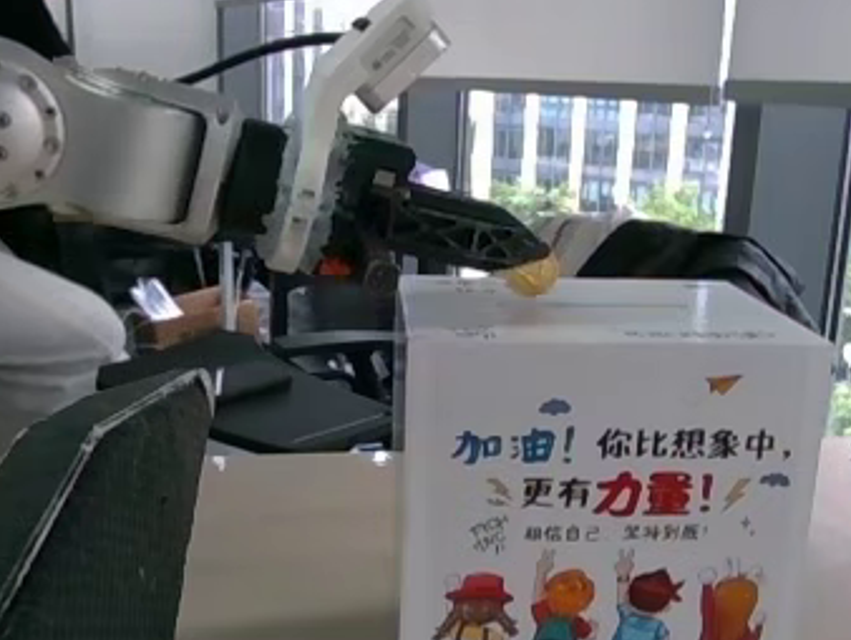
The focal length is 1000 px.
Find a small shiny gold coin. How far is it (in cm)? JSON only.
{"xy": [532, 278], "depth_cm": 42.1}
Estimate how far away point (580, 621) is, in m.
0.383
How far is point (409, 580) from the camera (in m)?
0.374
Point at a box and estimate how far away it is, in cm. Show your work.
Pixel: (610, 439)
Edge pixels: (401, 481), (814, 481)
Apparent span = 814 - 401 = 413 px
Physical span ≈ 16.0 cm
Distance = focal length · physical span / apparent span = 1000 · 16.0 / 413 = 38.7 cm
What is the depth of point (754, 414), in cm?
37.8
